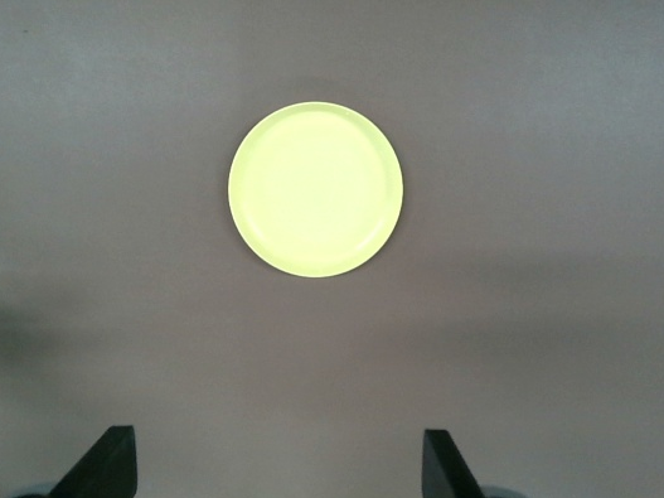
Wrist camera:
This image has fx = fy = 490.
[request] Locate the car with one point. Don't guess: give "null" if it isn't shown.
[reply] null
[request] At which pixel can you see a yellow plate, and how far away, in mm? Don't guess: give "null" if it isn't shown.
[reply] (314, 187), 532 millimeters
